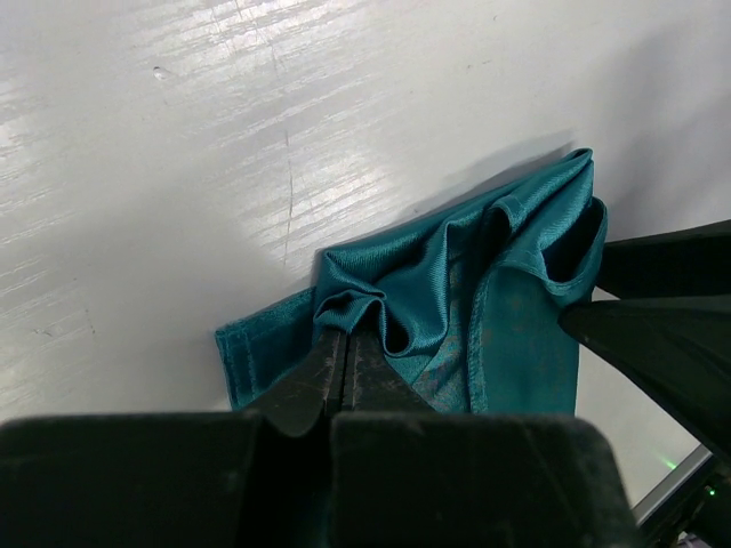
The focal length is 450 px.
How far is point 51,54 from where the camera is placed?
0.300 ft

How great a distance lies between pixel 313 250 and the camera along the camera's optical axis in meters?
0.139

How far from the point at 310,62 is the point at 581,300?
135 millimetres

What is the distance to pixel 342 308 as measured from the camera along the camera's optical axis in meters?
0.139

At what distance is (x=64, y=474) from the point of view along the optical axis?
3.1cm

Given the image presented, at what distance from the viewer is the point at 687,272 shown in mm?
187

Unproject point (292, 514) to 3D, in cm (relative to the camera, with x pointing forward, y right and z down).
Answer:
(5.6, -1.0, 3.0)

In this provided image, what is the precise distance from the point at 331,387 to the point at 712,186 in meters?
0.273

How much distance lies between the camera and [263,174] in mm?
122

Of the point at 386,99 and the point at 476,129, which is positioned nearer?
the point at 386,99

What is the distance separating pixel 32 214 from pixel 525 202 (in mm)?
146

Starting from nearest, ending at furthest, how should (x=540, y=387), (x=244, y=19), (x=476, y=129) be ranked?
1. (x=244, y=19)
2. (x=476, y=129)
3. (x=540, y=387)

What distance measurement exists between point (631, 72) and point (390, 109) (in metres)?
0.118

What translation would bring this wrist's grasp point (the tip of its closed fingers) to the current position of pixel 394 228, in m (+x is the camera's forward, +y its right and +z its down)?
(0.002, 0.015, -0.034)

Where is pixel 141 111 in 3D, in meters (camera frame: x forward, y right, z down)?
(0.103, -0.053, -0.039)

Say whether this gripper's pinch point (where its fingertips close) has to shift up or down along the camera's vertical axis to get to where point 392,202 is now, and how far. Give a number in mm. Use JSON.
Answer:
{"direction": "up", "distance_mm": 42}

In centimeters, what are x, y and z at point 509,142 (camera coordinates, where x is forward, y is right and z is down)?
(16.3, 5.2, -5.1)

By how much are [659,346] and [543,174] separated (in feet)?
0.243

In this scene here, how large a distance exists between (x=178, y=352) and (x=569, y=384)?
0.165 metres

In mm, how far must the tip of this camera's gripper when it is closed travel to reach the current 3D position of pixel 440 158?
65

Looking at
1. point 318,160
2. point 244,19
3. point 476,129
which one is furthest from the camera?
point 476,129

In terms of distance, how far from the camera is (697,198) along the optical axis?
249 mm

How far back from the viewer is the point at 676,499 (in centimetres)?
43.3

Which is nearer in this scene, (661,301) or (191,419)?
(191,419)

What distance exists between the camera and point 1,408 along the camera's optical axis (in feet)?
0.365

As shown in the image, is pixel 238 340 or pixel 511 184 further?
pixel 511 184

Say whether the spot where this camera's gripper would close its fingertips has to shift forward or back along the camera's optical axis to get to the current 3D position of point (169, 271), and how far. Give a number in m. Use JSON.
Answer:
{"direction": "back", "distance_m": 0.030}
